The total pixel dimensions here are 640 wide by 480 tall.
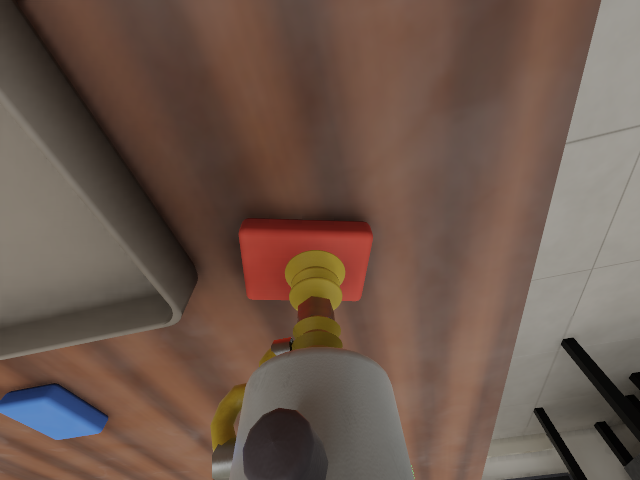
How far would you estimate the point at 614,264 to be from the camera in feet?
3.875

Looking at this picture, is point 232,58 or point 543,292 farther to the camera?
point 543,292

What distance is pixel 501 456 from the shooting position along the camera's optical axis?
2.167 metres

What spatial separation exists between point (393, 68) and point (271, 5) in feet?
0.126

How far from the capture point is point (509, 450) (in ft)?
7.074

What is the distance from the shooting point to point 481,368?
0.618 feet

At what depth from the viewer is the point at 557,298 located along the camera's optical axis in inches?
50.90

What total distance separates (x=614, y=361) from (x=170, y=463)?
2.305 meters

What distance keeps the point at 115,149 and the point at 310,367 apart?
9.4cm

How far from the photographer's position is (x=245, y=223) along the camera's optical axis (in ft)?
0.362

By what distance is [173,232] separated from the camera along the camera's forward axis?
119 mm

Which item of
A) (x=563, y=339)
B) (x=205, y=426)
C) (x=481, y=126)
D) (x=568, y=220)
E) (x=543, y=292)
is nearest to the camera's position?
(x=481, y=126)

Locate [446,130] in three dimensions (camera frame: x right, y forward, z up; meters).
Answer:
(0.043, 0.098, 0.037)

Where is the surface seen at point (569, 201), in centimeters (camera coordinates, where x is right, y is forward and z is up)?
(86.8, 99.8, 13.4)

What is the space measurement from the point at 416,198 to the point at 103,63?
0.111 metres

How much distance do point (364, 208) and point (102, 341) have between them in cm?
16.1

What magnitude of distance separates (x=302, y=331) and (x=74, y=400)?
198 millimetres

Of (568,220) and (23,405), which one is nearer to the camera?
(23,405)

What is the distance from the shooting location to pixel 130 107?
0.091 m

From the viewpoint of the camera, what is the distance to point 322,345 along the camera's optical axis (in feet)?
0.279

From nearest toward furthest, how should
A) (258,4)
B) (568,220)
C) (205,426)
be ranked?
(258,4) < (205,426) < (568,220)

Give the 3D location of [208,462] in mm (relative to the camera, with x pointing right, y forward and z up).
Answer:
(-105, 270, -210)

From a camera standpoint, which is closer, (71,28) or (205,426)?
(71,28)
